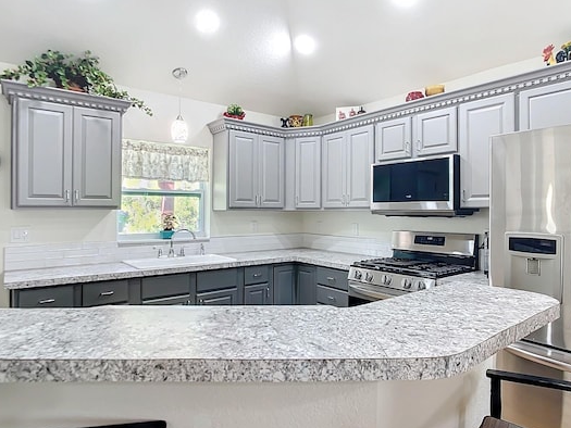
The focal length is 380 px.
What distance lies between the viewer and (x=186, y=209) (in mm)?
4179

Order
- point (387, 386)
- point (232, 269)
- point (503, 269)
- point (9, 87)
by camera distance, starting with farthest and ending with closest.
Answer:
1. point (232, 269)
2. point (9, 87)
3. point (503, 269)
4. point (387, 386)

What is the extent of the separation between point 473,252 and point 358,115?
5.58 ft

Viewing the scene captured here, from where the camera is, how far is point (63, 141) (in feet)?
10.3

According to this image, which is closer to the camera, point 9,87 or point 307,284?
point 9,87

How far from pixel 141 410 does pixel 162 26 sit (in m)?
3.22

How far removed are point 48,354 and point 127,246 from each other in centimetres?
314

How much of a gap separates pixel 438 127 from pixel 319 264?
1.69 metres

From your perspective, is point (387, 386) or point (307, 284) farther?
point (307, 284)

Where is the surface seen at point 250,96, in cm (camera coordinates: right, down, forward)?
(-39, -133, 432)

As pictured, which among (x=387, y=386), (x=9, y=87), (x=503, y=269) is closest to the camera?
(x=387, y=386)

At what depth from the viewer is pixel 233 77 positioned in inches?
157

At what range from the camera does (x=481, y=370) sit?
4.28 ft

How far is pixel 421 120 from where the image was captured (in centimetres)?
322

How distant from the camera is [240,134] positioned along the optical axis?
13.5 ft

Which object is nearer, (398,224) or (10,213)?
(10,213)

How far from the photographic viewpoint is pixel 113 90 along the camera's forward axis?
3.40 m

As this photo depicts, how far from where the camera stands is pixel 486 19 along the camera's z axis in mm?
2759

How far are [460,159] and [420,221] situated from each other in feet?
2.80

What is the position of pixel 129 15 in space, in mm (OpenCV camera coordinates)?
(-1251, -1604, 3132)

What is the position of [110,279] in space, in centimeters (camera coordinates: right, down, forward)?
(-134, 50, 303)

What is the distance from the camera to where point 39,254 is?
3.29 m

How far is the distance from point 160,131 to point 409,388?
3.58 metres
